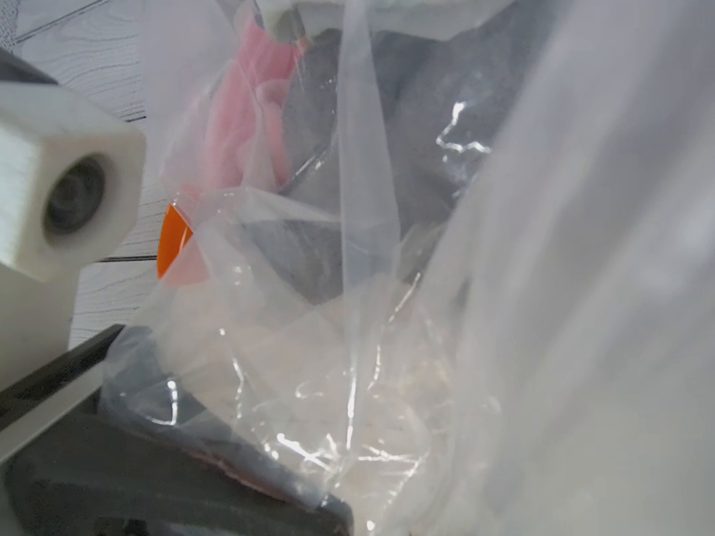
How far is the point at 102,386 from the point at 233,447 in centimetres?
3.8

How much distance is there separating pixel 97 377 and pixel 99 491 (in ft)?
0.112

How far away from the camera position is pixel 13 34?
61.2 cm

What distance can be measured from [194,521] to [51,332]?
63 millimetres

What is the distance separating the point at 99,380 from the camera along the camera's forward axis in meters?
0.122

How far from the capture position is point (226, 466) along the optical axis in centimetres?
11.0

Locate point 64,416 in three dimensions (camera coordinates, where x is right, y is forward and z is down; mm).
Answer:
(-67, 107, 33)

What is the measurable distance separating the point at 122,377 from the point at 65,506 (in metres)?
0.032

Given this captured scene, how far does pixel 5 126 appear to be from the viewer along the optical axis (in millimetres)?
80

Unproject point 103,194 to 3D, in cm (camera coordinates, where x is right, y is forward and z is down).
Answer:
(-5.4, 10.4, -1.4)

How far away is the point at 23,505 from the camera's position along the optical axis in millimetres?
98

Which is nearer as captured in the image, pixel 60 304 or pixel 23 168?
pixel 23 168

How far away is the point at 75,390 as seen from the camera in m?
0.117

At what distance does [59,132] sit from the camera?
8.7cm

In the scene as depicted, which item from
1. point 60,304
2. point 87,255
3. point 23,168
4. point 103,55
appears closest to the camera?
point 23,168

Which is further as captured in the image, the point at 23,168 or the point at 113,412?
the point at 113,412

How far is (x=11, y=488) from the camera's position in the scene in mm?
96
